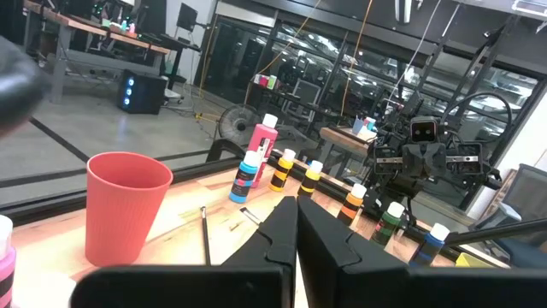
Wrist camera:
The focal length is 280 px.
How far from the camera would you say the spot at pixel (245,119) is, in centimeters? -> 343.4 cm.
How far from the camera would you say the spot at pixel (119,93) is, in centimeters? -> 334.5 cm.
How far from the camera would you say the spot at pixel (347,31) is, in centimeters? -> 458.5 cm.
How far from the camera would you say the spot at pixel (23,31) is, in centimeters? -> 310.4 cm.
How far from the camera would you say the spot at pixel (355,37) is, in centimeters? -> 456.0 cm.
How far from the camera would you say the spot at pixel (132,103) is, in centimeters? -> 330.9 cm.
